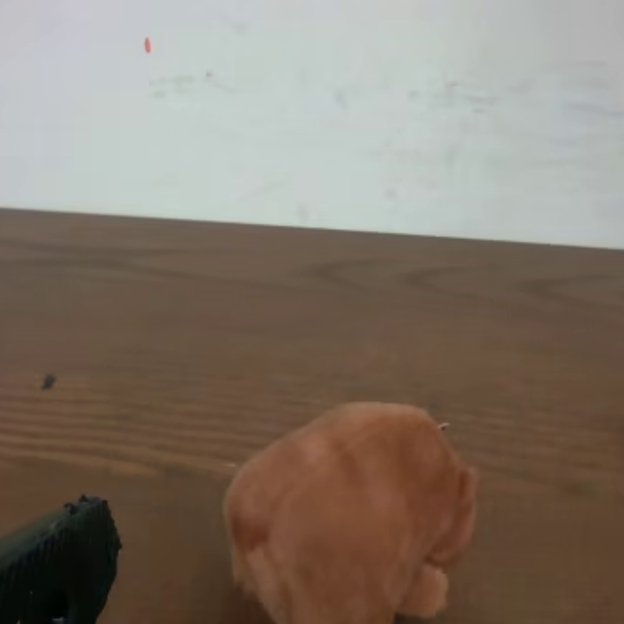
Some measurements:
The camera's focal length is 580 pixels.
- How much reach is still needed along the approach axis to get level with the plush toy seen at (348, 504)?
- 92 mm from the fingertips.
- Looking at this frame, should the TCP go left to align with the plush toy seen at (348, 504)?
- Yes
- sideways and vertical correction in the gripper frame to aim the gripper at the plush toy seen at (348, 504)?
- Move the gripper 11 mm left and 81 mm down.
